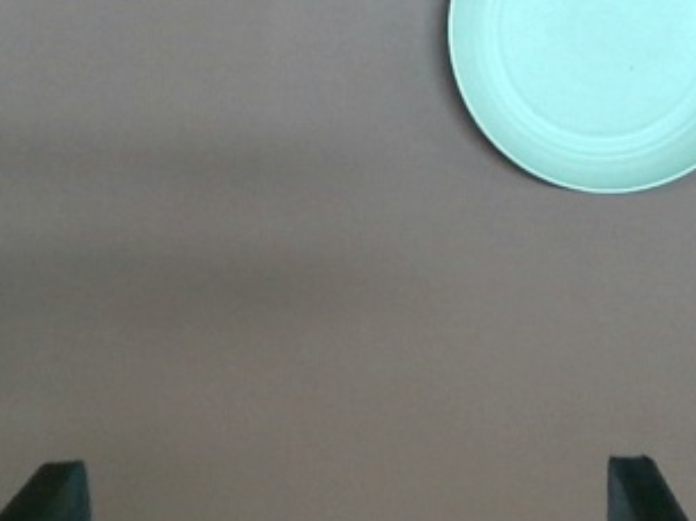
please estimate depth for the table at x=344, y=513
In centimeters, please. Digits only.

68.4

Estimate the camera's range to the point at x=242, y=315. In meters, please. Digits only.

0.650

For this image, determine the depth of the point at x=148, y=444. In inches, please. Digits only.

26.7

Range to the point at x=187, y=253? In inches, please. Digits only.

25.2

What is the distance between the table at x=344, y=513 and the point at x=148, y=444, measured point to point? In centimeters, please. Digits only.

15.3

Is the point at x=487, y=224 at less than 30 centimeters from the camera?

No.

